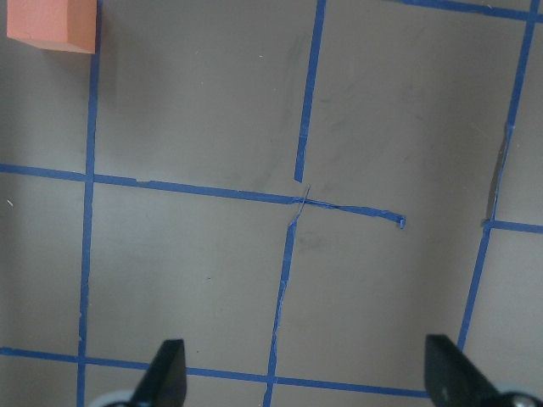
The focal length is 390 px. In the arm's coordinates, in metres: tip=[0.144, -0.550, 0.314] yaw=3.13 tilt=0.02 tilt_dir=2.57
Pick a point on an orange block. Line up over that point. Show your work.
Orange block: pixel (49, 25)
Spot straight below the gripper: (280, 222)
Gap right in the picture ≈ -0.219 m
Gap up in the picture ≈ 0.210 m
Picture right, in the arm's axes = (cos(yaw), sin(yaw)) = (cos(3.13), sin(3.13)) = (-1.000, 0.012)
Picture up, in the arm's axes = (-sin(yaw), cos(yaw)) = (-0.012, -1.000)
Move = gap right × picture right + gap up × picture up = -0.219 × (-1.000, 0.012) + 0.210 × (-0.012, -1.000) = (0.216, -0.213) m
Goal = tip + move = (0.144, -0.550) + (0.216, -0.213) = (0.360, -0.763) m
Distance to move = √(0.216² + (-0.213)²) = 0.303 m
Lined up before the move (within 0.02 m)? 0.303 ≥ 0.02, so no
